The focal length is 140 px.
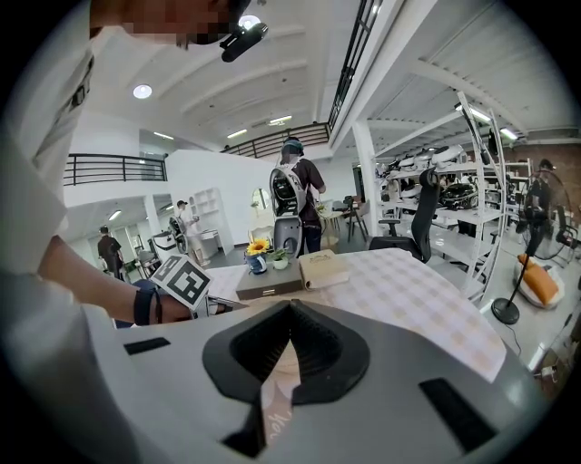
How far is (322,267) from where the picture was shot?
49.9cm

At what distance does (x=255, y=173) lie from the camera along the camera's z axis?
340.2 centimetres

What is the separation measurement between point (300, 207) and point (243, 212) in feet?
9.537

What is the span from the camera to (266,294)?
45.0 cm

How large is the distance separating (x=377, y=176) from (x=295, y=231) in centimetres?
199.5

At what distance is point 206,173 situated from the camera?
3451 millimetres

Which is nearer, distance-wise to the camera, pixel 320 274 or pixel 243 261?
pixel 320 274

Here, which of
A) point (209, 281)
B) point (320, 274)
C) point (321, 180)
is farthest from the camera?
point (321, 180)

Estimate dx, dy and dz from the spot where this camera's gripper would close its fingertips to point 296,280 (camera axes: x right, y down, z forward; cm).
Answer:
(2.4, 10.5, 34.0)

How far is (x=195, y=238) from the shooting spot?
3146mm

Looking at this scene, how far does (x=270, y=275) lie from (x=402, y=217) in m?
2.910

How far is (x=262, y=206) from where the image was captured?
3.586 m

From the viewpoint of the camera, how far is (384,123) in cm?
230.3

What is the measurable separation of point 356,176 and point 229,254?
19.765 ft

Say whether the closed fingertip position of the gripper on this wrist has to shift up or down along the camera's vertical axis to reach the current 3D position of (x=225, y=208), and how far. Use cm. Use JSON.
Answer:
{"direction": "up", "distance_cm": 76.4}

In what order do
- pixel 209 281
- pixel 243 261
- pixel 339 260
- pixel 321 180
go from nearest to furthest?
1. pixel 209 281
2. pixel 339 260
3. pixel 321 180
4. pixel 243 261

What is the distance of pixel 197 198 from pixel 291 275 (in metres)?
4.255

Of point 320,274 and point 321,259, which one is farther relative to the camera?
point 321,259

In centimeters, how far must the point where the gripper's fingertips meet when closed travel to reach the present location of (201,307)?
17.5

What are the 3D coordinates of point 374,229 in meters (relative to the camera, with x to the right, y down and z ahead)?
(1.648, -0.075, 2.485)

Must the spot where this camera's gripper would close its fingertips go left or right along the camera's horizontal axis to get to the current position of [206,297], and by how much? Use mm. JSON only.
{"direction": "left", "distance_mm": 136}

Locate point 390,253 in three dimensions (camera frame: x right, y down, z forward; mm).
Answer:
(463, 92, 556)

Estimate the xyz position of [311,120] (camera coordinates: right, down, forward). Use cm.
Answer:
(117.9, -655.6, 654.9)

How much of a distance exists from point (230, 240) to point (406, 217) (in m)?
4.380

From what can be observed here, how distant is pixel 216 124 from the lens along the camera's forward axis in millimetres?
5442

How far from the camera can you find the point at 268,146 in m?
4.591

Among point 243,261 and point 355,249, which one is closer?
point 355,249
